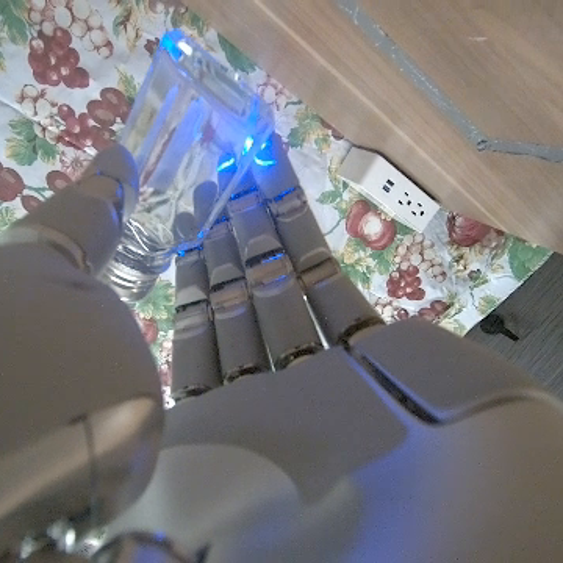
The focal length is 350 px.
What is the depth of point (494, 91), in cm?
19.1
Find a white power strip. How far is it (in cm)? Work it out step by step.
Location: (368, 171)
Opposite edges: (347, 155), (429, 220)
Apparent span = sqrt((429 - 347)^2 + (220 - 155)^2) = 105 px
Real span ≈ 14.8 cm
Depth = focal length * real span / apparent span = 350 * 14.8 / 105 = 49.3 cm
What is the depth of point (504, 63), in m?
0.167
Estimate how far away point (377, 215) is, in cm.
57.9
